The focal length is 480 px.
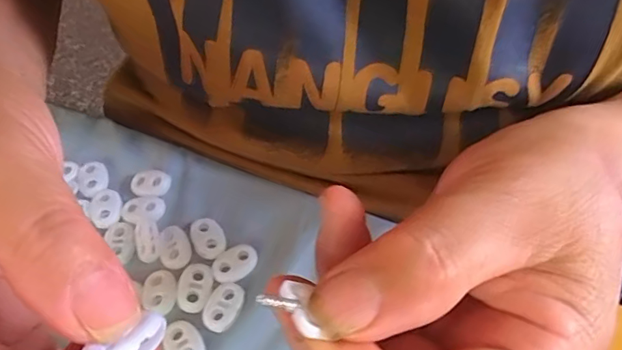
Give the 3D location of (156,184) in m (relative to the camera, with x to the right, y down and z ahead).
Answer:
(-0.080, 0.005, 0.247)

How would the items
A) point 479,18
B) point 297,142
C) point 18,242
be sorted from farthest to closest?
point 297,142
point 479,18
point 18,242

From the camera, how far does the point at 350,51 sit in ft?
0.666

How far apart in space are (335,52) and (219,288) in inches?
4.57

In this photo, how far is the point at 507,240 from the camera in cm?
12.1

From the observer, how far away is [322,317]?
11.0 centimetres

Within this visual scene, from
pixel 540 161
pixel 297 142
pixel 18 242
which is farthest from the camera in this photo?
pixel 297 142

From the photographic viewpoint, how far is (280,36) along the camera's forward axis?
19.5 centimetres

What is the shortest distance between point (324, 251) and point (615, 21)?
149mm

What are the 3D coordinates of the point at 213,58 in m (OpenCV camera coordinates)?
(-0.042, -0.050, 0.207)

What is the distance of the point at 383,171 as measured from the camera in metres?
0.235

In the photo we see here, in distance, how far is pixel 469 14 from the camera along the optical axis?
18.4cm

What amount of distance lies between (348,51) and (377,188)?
0.069m

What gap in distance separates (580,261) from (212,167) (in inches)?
7.49

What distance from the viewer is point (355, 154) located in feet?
0.767

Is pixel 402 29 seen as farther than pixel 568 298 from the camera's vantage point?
Yes

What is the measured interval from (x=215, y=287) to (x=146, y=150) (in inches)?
3.87

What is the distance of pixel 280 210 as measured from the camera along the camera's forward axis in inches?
9.83

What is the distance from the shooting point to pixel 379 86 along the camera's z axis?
0.683 ft

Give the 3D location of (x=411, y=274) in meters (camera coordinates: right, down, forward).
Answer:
(0.023, 0.023, 0.112)

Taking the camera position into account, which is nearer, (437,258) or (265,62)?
(437,258)

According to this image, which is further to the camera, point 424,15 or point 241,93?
point 241,93

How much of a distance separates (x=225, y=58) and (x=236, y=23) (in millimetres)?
16
